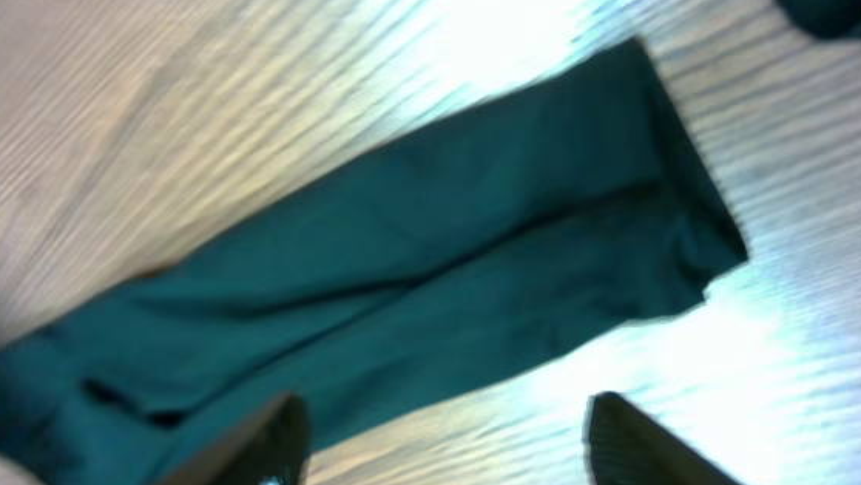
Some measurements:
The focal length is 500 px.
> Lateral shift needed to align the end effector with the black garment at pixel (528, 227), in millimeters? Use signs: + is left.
-40
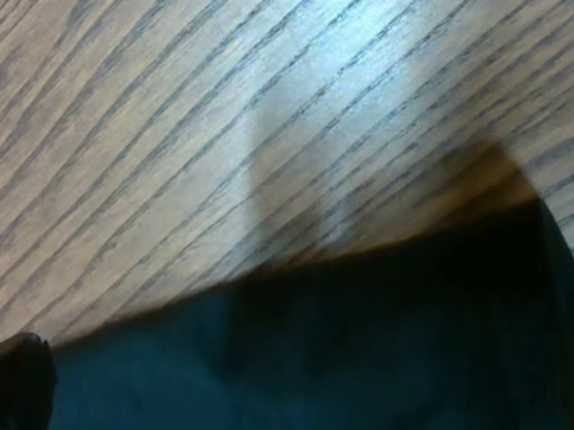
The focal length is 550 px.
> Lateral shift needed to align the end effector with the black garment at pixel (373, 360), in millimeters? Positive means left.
-21
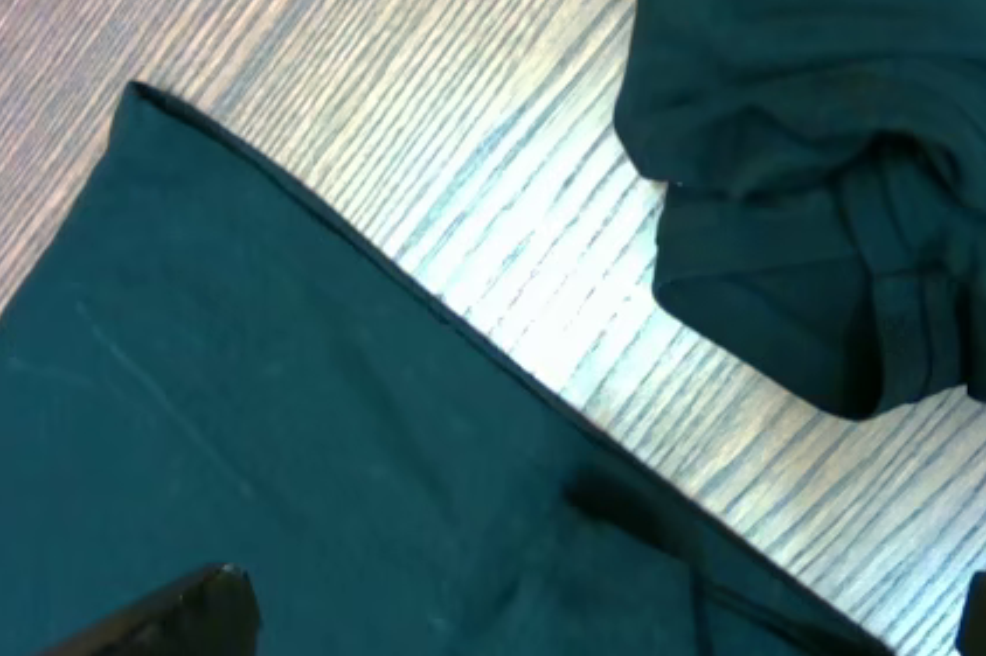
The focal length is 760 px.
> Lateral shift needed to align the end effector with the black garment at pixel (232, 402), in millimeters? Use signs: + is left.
+132
